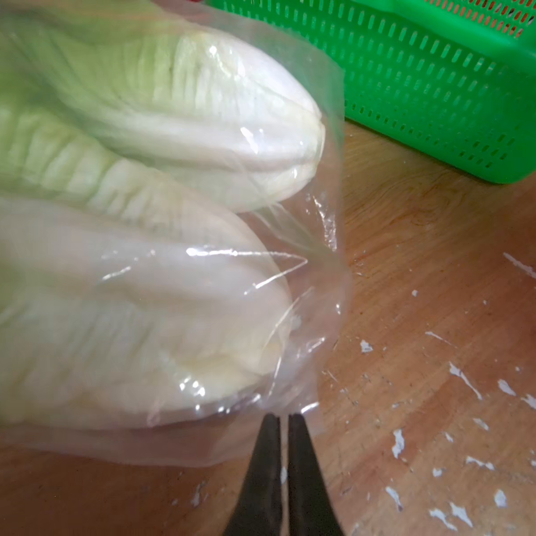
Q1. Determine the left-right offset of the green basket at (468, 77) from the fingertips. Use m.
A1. 0.115 m to the right

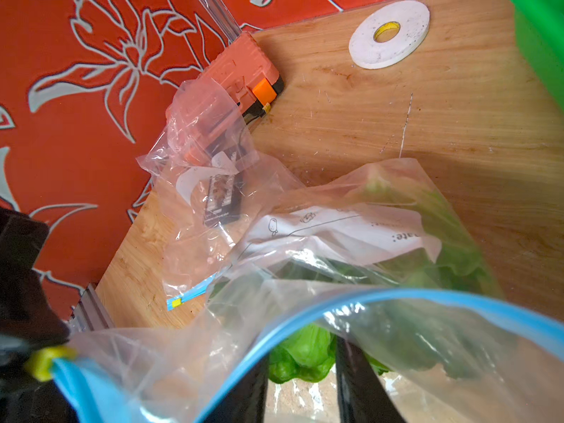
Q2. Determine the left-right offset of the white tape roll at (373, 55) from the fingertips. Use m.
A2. 0.107 m to the right

